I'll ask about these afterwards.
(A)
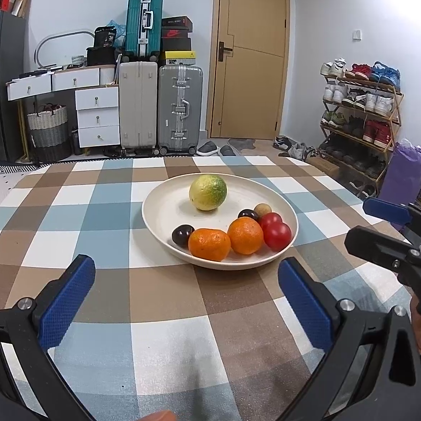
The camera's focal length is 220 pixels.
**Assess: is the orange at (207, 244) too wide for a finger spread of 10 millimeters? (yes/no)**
Yes

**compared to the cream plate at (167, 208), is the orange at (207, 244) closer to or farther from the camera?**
Closer

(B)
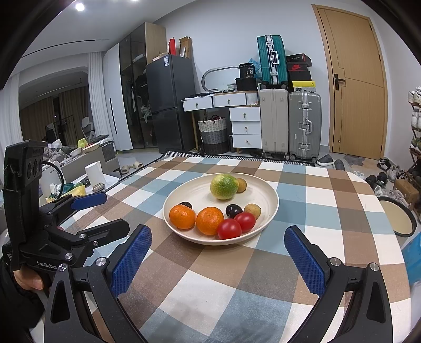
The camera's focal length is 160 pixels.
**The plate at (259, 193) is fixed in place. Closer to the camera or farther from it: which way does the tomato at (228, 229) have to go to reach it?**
Farther

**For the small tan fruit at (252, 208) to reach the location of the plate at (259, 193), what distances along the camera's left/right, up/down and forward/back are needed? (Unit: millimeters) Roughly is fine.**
30 millimeters right, 19 millimeters up and 70 millimeters forward

